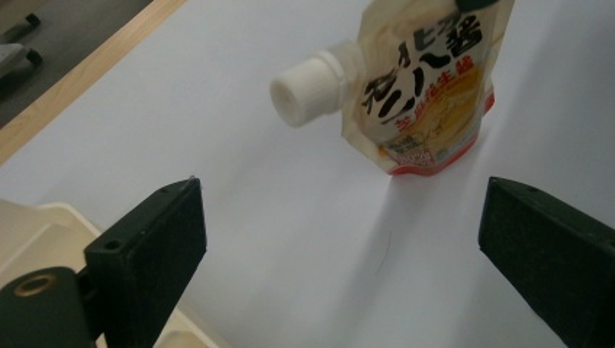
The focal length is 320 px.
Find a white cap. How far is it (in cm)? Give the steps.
Position in the image: (308, 89)
Edges: (278, 108), (344, 72)
Size in the image = sqrt((344 - 278)^2 + (108 - 72)^2) = 75 px
Actual size ≈ 2.3 cm
Distance from the camera = focal length * actual size / size in the image = 320 * 2.3 / 75 = 9.8 cm
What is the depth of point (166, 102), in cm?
31.0
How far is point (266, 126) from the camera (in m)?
0.27
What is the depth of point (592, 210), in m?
0.20
